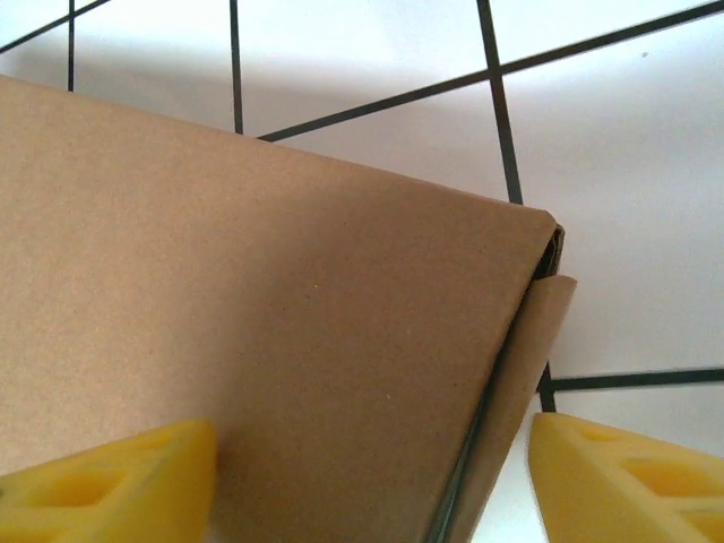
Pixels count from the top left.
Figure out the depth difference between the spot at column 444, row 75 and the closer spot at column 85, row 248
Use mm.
About 30 mm
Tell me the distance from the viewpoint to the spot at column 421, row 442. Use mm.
About 88 mm
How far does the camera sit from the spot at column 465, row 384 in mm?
About 89 mm
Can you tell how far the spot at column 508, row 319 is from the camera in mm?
About 92 mm
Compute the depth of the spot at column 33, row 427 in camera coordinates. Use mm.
About 109 mm
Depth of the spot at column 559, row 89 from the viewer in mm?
About 137 mm
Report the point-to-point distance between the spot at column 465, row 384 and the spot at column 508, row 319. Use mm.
About 16 mm
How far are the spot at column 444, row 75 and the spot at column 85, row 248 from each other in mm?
About 124 mm
